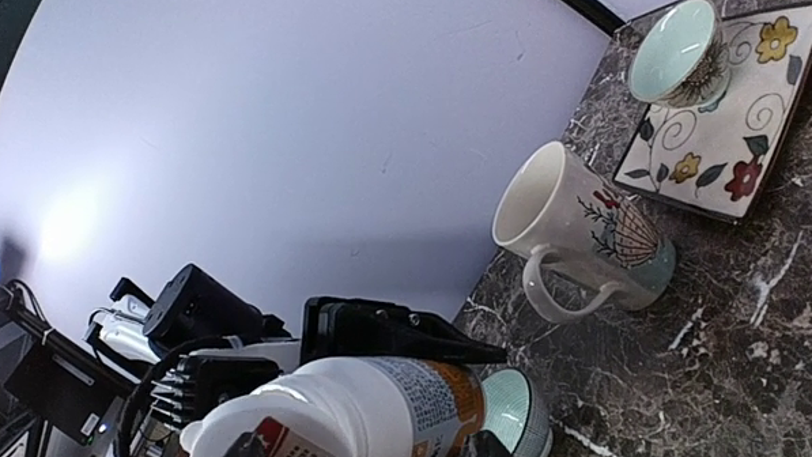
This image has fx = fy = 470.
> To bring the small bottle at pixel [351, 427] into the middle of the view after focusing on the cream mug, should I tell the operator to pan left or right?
left
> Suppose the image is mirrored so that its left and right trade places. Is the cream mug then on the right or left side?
left
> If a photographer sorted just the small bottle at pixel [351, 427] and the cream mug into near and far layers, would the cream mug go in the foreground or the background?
the background
